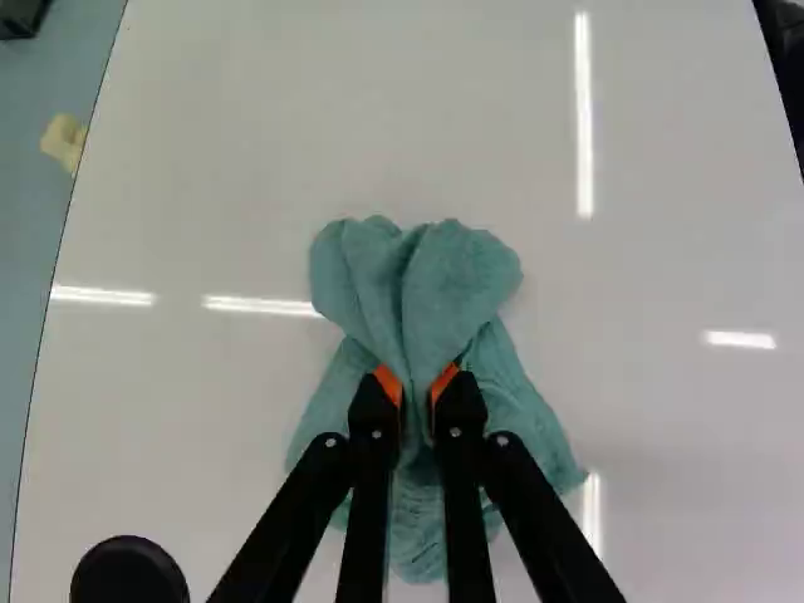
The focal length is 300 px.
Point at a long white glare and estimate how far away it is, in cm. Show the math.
Pixel: (214, 302)
Endpoints: (204, 301), (313, 309)
Apparent size = √((313 − 204)² + (309 − 301)²) = 109 px
Physical size ≈ 8.0 cm
Depth = focal length × physical size ÷ apparent size = 300 × 8.0 ÷ 109 = 22.0 cm
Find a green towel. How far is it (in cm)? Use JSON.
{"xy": [415, 295], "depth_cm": 18.4}
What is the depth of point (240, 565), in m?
0.082
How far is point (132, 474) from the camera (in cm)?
19.8
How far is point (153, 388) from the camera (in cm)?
20.7
